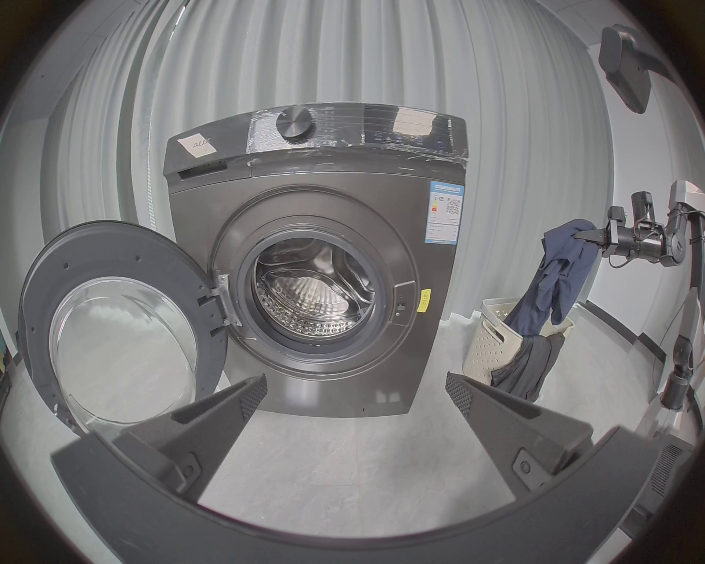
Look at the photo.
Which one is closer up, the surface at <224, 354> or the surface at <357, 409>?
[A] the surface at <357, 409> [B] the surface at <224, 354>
[B]
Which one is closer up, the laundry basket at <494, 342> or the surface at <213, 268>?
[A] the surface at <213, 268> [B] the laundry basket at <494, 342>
[A]
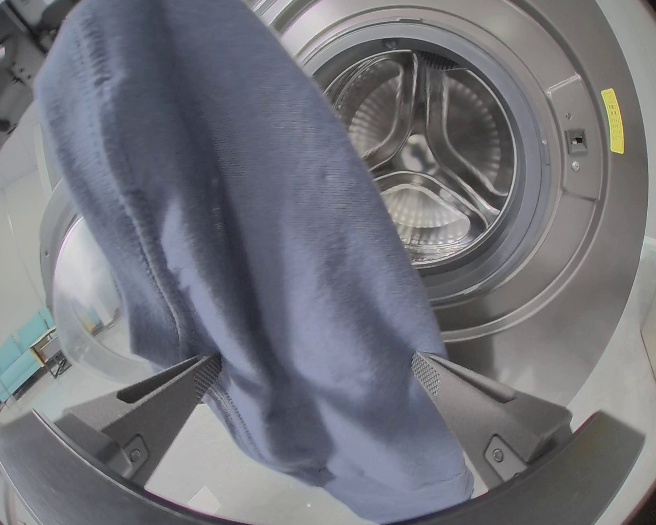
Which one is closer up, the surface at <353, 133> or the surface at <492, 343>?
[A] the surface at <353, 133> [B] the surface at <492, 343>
[B]
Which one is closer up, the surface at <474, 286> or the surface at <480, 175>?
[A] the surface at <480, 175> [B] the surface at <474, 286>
[B]
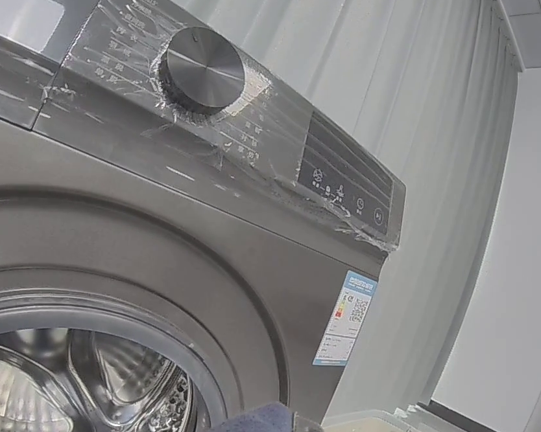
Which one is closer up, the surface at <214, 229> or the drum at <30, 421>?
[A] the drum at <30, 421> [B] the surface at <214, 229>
[B]
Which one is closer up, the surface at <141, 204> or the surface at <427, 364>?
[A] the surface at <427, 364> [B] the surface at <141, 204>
[B]
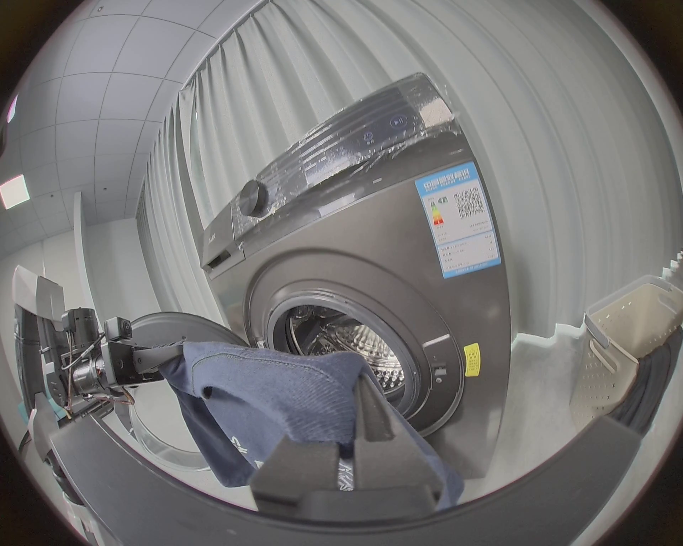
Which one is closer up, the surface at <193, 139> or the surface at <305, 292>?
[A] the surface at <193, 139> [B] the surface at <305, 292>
[B]
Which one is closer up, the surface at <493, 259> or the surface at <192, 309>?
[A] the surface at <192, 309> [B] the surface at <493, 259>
[B]
